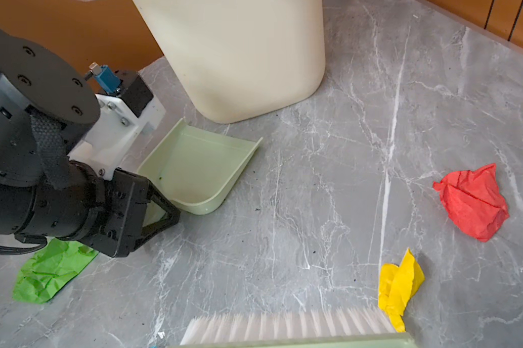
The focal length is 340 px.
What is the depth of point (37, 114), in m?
0.18
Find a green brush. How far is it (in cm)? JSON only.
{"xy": [290, 344], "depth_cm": 10.8}
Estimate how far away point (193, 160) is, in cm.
43.1
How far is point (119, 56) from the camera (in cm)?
55.9
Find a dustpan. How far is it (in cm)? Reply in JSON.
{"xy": [195, 170], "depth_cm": 42.1}
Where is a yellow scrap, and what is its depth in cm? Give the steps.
Pixel: (397, 286)
Edges: (379, 281), (414, 294)
Span in pixels = √((414 − 379)² + (294 − 281)²) = 37 px
True span ≈ 3.2 cm
Distance from the camera = focal length × true span ÷ span in pixels = 340 × 3.2 ÷ 37 = 29.4 cm
